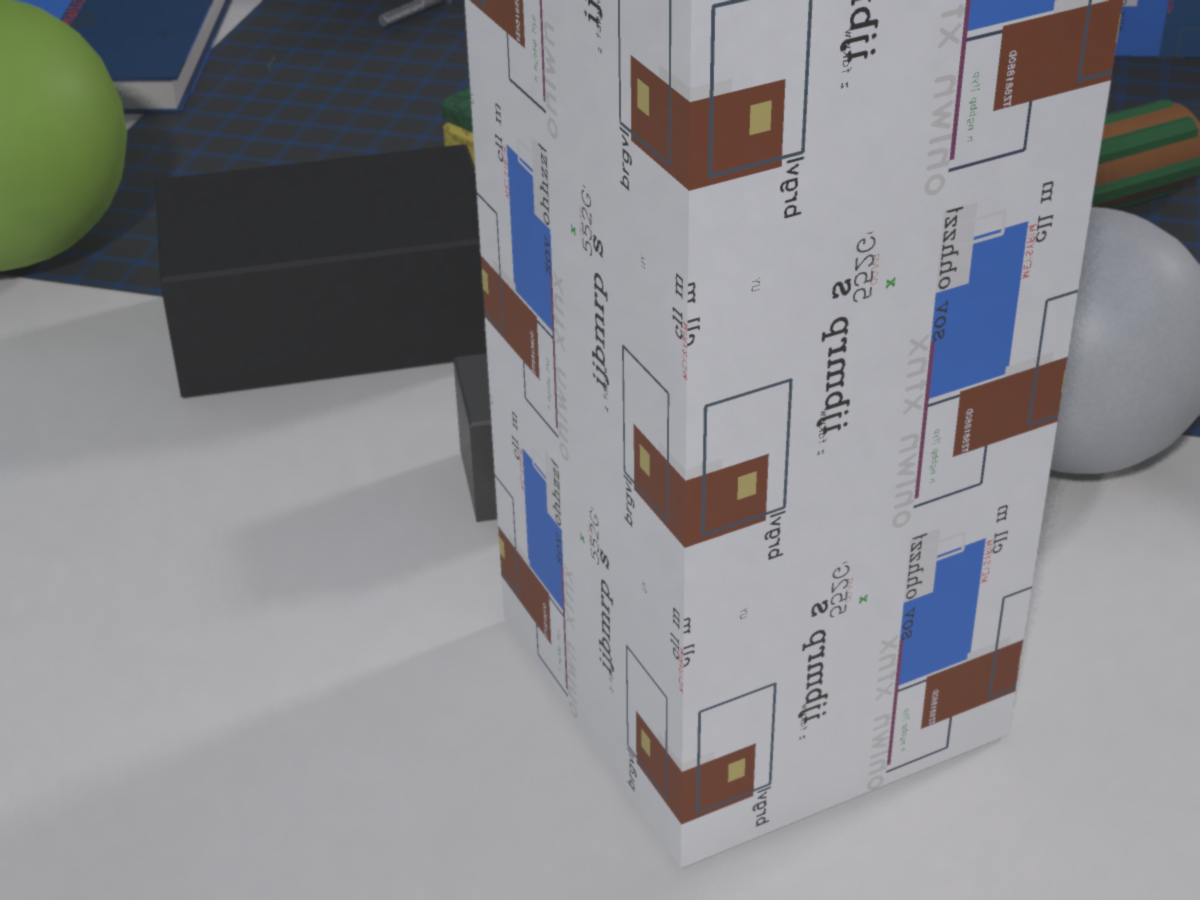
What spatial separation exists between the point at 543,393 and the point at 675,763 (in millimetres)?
65

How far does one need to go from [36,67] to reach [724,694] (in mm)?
254

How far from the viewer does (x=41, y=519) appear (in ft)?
1.322

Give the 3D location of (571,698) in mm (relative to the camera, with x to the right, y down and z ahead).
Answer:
(-5, 46, 349)

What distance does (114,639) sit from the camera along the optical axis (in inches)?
14.62

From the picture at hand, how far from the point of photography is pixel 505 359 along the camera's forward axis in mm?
328

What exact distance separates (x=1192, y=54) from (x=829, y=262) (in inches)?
14.34

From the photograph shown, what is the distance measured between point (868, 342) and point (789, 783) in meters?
0.088

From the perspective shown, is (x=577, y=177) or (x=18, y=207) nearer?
(x=577, y=177)

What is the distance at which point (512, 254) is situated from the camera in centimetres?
31.0

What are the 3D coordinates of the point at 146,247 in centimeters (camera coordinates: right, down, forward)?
(-12.0, -5.4, 49.6)

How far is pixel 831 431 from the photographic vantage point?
0.918ft

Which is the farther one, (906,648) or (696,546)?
(906,648)

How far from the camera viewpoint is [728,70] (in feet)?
0.774

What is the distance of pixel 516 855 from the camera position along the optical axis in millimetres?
324

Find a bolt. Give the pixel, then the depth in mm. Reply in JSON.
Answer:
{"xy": [408, 10], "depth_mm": 611}

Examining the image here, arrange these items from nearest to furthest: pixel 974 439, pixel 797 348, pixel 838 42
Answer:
pixel 838 42, pixel 797 348, pixel 974 439

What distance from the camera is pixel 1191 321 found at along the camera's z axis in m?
0.376
